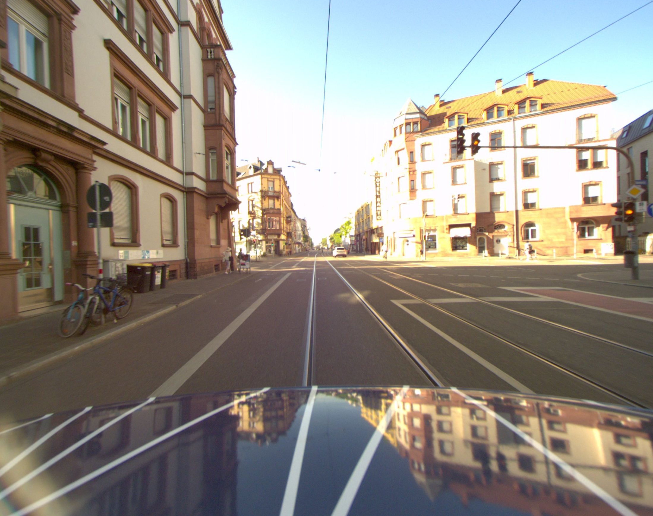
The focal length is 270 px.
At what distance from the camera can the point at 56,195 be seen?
699 centimetres

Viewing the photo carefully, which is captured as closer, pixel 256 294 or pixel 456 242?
pixel 256 294

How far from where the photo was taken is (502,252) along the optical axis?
106ft

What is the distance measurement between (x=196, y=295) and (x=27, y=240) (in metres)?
4.81

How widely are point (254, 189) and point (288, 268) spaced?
115ft

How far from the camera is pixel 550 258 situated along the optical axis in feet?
92.7

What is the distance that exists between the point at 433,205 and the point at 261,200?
31603 millimetres

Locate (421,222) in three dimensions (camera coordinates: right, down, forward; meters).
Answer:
(11.95, -4.58, 34.79)

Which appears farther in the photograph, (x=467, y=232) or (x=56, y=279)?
(x=467, y=232)

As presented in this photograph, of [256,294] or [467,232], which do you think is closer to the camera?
[256,294]

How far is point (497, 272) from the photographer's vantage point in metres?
16.3

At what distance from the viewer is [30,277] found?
6.51 metres

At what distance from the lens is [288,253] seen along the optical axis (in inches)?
2456

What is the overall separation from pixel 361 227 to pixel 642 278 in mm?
54698

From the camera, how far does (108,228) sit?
211 inches

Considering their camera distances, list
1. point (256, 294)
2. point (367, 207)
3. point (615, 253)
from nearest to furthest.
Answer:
point (256, 294)
point (615, 253)
point (367, 207)

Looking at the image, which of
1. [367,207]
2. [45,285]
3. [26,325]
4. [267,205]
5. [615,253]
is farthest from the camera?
[367,207]

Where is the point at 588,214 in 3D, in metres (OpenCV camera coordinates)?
(26.31, -4.43, 28.40)

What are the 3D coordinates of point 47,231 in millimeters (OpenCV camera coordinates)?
(-7462, -696, 6879)

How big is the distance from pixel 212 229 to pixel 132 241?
279 inches

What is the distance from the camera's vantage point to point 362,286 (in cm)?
1116

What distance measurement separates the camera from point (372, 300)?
27.5ft

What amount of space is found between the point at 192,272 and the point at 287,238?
50153 mm
